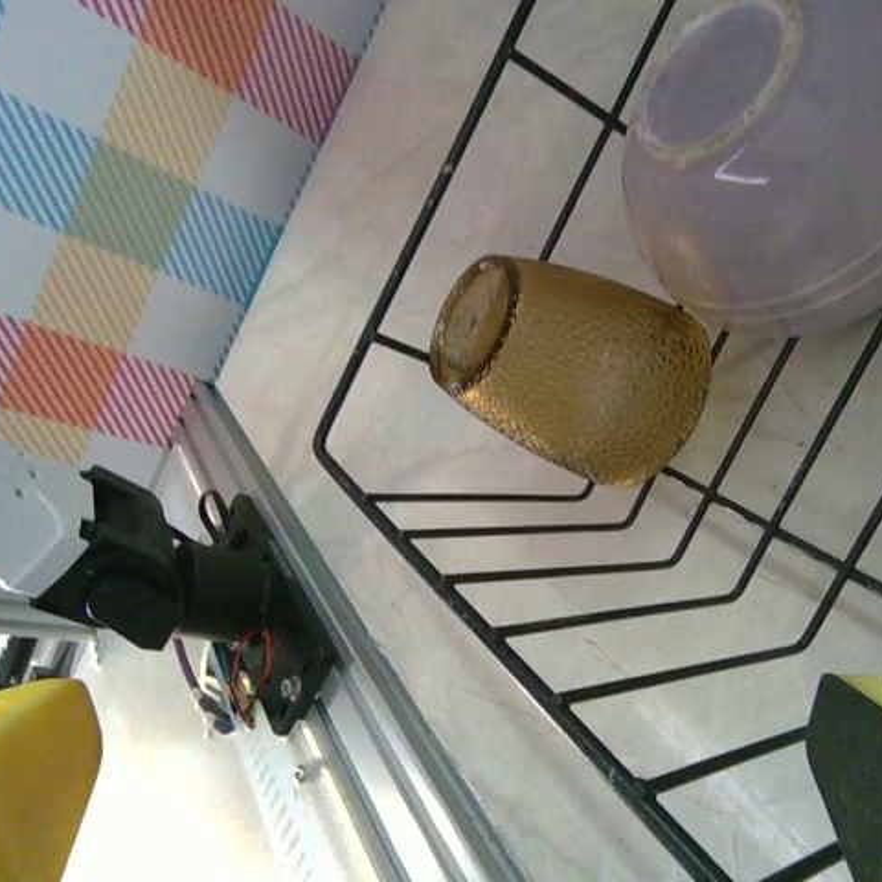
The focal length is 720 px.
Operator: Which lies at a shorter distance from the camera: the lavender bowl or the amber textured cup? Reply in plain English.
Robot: The lavender bowl is closest.
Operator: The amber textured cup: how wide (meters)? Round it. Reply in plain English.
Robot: Around 0.06 meters across.
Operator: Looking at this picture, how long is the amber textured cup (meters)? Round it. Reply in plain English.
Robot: Around 0.10 meters long.
